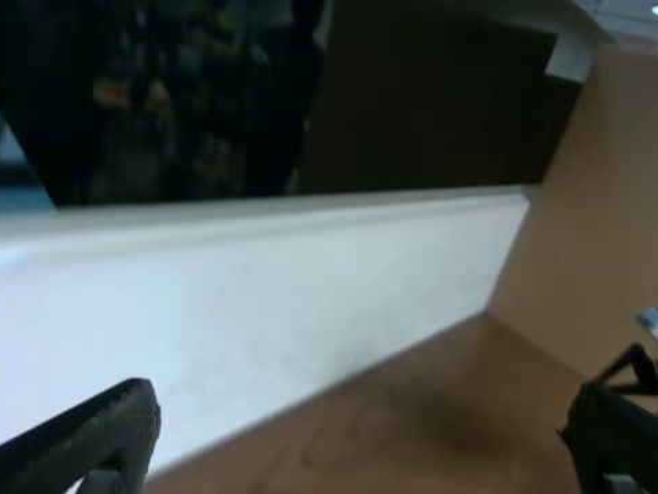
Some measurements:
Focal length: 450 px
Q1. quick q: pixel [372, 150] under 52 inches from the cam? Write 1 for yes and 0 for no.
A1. 1

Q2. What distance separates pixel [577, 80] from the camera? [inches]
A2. 40.5 inches.

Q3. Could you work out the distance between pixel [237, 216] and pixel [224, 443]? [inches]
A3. 14.9 inches.

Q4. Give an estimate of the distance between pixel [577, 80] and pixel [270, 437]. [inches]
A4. 40.9 inches.

